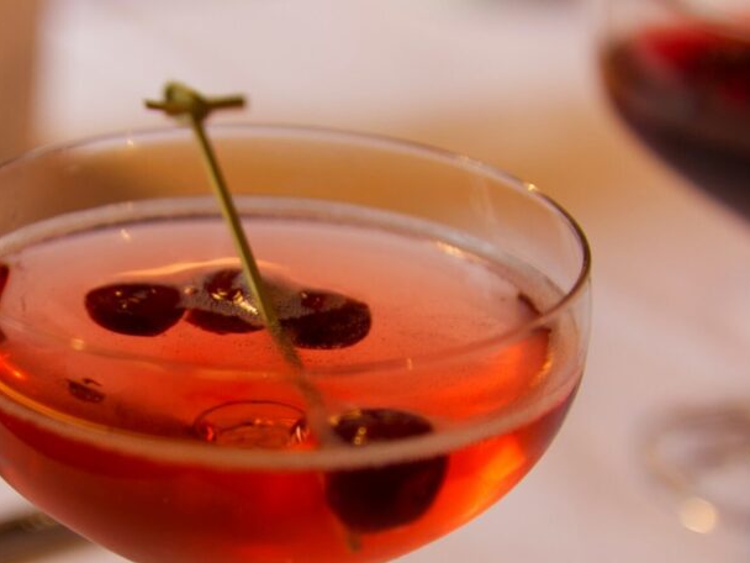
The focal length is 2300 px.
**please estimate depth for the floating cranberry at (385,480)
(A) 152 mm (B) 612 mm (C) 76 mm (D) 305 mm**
D

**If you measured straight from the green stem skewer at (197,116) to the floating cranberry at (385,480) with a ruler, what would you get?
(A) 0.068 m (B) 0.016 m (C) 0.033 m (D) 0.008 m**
A

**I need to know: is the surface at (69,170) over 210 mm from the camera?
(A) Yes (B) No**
A

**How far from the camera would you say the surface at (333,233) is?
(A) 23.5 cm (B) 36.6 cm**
B

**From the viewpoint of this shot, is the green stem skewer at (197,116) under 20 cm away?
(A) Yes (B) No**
B

